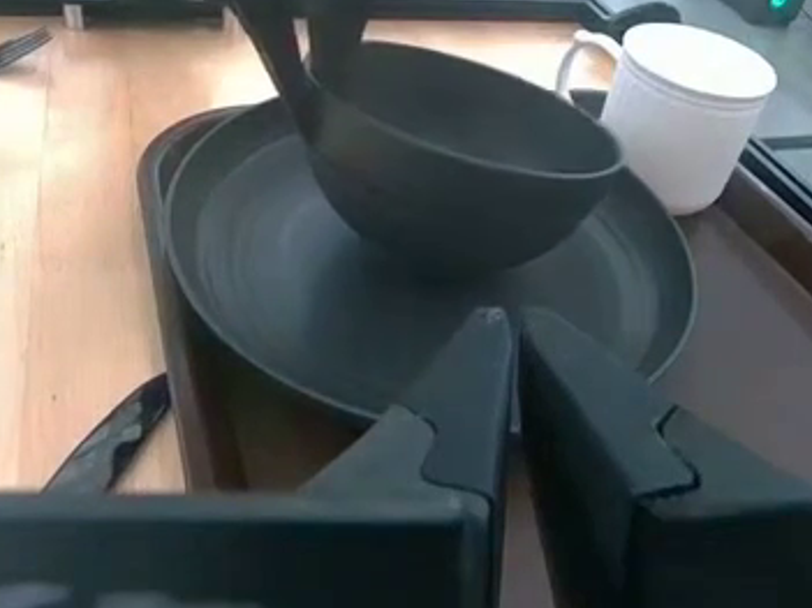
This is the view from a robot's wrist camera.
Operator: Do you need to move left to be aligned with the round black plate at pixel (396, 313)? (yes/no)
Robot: Yes
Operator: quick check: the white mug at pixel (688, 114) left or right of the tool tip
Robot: From what I can see, right.
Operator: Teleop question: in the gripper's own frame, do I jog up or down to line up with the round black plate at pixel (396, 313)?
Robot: The gripper should go down.
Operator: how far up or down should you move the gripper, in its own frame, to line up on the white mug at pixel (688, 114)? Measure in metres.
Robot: Move 0.030 m down.
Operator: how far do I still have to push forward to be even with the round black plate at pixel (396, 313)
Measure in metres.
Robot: Roughly 0.216 m.
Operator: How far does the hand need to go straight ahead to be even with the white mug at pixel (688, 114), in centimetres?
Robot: 30.2 cm forward.
